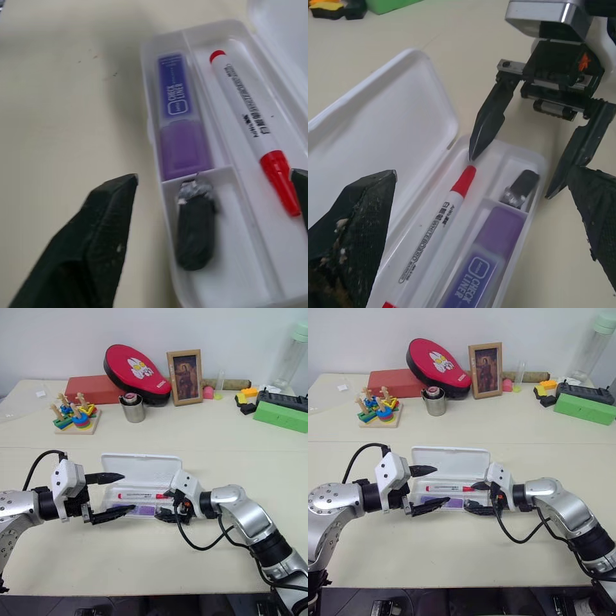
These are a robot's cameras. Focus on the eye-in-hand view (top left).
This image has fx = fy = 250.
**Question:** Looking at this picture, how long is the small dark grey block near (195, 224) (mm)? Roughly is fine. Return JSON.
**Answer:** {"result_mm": 42}

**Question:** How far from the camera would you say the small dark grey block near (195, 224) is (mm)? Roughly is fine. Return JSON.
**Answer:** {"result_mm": 115}

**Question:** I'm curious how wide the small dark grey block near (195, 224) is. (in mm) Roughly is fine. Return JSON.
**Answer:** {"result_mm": 17}

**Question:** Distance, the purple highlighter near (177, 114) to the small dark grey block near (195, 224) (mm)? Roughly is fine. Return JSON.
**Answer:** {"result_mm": 70}

